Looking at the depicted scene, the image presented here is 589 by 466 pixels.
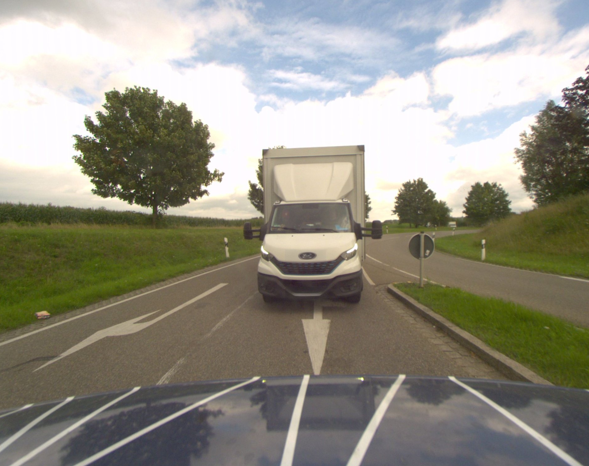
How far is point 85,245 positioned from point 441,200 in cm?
7558

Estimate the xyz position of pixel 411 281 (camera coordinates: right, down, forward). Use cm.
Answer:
(362, 147, 848)

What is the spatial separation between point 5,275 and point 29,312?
2418mm

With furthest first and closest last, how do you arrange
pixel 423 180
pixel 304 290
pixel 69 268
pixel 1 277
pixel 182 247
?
pixel 423 180, pixel 182 247, pixel 69 268, pixel 1 277, pixel 304 290

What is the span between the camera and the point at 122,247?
11.6 meters

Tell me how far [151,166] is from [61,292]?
14791 mm

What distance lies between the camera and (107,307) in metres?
6.47

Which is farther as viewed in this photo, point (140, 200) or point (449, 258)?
point (140, 200)

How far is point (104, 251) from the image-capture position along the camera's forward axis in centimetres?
1068

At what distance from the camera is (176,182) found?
20.7 m

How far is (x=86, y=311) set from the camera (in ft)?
20.1

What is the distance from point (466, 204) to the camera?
66.3 metres

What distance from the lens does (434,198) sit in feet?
193

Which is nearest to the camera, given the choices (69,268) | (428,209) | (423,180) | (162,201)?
(69,268)

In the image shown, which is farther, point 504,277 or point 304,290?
point 504,277

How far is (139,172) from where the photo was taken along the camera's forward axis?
2056cm

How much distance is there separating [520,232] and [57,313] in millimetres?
23551

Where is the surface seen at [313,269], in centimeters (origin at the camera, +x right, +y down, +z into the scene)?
(36, 62, 482)

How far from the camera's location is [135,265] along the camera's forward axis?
10.9 metres

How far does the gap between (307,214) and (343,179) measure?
4.31ft

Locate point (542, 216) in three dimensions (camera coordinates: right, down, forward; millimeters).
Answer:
(17984, -1205, 19526)

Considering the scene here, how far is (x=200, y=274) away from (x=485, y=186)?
244ft

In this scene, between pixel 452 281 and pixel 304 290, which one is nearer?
pixel 304 290
